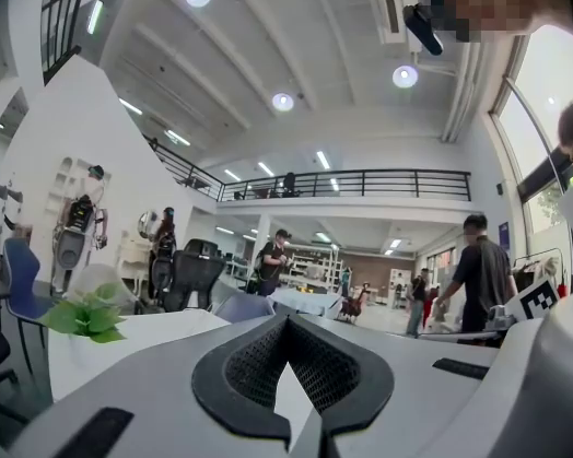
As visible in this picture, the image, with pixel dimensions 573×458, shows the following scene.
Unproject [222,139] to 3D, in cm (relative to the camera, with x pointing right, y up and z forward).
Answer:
(-279.3, 397.6, 652.5)

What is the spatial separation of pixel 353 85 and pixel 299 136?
7.263 feet

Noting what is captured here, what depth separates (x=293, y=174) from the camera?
15.507 feet

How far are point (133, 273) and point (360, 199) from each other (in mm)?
4613

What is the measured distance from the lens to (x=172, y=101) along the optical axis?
428.3 centimetres

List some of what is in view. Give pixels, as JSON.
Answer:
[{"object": "plant", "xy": [92, 316]}]

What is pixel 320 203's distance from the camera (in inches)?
148.58

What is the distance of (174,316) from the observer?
60.1 centimetres

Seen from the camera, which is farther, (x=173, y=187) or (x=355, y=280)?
(x=355, y=280)

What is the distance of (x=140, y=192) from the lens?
2.462 metres

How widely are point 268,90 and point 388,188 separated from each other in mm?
4531

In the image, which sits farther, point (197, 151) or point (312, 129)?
point (197, 151)

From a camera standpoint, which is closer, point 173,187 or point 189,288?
point 189,288

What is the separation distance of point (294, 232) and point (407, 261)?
5.112 metres

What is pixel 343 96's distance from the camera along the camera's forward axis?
12.985 feet

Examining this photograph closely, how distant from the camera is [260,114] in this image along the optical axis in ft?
17.242

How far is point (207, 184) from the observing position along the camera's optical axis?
5451 mm

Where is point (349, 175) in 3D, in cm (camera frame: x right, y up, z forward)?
(164.2, 140.6, 408.8)
